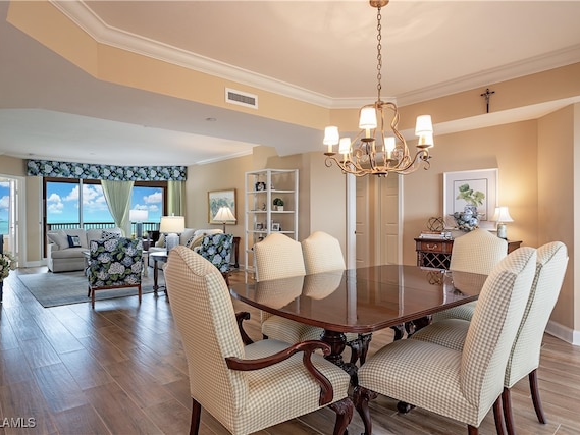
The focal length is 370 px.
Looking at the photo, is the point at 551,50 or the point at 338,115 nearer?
the point at 551,50

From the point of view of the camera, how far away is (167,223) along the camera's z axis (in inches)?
267

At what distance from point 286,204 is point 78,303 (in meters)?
3.33

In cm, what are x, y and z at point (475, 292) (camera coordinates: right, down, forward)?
(115, 47, 228)

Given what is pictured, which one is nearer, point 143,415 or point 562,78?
point 143,415

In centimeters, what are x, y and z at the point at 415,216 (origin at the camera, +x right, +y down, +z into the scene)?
(175, -1, 512)

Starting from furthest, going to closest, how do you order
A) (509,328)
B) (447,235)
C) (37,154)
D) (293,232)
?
(37,154) > (293,232) > (447,235) > (509,328)

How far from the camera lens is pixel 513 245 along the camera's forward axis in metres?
4.05

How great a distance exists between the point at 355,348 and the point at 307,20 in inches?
92.3

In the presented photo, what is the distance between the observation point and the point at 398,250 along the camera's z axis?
5.36 meters

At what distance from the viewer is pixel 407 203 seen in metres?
5.22

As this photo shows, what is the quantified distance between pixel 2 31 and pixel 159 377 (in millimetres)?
2455

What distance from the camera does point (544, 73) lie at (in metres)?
3.45

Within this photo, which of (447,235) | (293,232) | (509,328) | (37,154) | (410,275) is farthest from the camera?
(37,154)

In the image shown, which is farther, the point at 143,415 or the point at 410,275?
the point at 410,275

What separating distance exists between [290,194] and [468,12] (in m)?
3.84

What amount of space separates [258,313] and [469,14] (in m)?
3.67

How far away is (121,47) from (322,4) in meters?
1.66

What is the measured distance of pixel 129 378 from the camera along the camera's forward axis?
8.98 feet

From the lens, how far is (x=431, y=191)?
4945mm

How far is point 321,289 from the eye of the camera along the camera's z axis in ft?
7.90

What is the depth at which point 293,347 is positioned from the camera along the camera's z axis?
1.63 metres

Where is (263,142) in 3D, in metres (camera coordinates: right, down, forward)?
(-0.38, -1.09, 5.34)
